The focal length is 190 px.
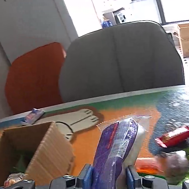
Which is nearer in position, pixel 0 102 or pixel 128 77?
pixel 128 77

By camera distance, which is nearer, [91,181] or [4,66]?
[91,181]

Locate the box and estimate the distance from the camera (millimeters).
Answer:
(52, 149), 295 millimeters

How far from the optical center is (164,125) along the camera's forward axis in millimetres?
365

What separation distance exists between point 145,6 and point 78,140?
2.952 meters

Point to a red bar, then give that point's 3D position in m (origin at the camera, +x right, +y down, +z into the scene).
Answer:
(175, 135), at (0.145, 0.071, 0.306)

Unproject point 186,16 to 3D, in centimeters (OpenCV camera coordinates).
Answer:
(145.6, -135.8, 264.5)

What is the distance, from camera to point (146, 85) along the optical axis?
2.190 ft

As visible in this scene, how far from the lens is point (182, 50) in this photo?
2301 mm

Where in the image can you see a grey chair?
[123,63]

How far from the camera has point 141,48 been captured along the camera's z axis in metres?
0.649

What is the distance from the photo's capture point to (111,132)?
5.95 inches

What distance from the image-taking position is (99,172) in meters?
0.119

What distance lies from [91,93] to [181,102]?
15.38 inches

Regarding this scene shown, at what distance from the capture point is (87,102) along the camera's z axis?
57.0 centimetres

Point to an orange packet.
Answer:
(146, 165)

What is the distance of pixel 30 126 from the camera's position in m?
0.351

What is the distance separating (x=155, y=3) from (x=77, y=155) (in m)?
3.010

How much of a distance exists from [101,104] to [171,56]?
0.286 meters

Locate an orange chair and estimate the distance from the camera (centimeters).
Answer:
(35, 76), 99.9 centimeters

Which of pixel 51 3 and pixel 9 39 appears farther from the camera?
pixel 9 39

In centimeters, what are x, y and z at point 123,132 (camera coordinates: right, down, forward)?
(2.3, 3.0, 14.5)
